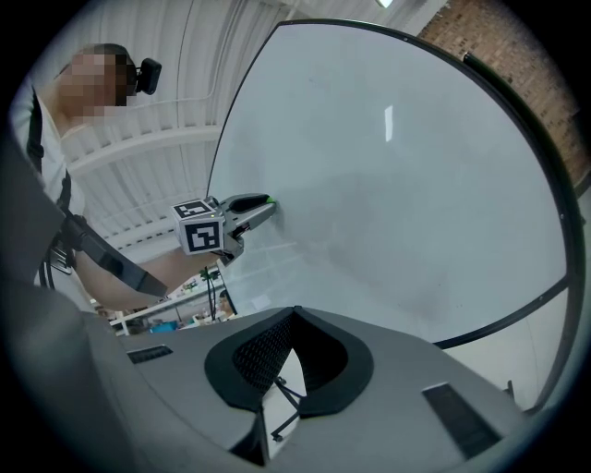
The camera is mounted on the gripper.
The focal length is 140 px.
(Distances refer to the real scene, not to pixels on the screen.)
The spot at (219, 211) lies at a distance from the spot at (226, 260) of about 114 millimetres.
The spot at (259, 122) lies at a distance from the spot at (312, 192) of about 280 millimetres.
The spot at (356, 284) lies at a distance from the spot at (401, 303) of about 80 millimetres.
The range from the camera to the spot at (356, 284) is 225 millimetres.
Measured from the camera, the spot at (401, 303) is 174 millimetres away.
